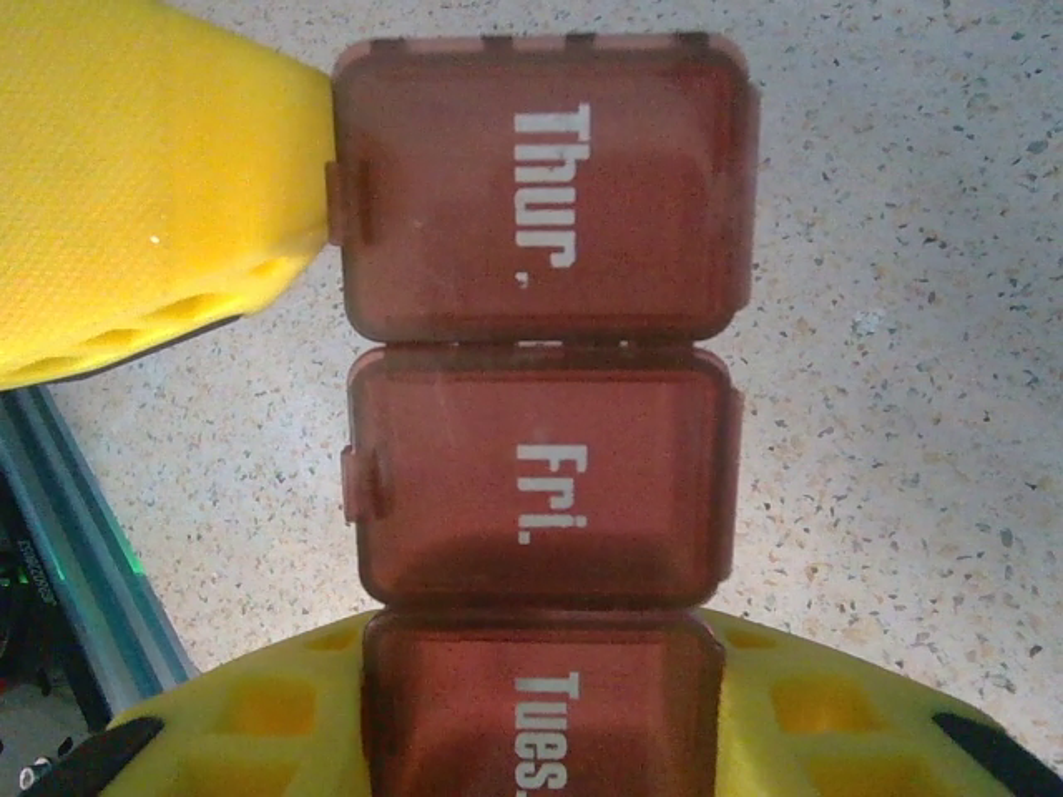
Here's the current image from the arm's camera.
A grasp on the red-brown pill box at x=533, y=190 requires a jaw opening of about 2.8 cm.
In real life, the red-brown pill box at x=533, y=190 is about 4.2 cm long.
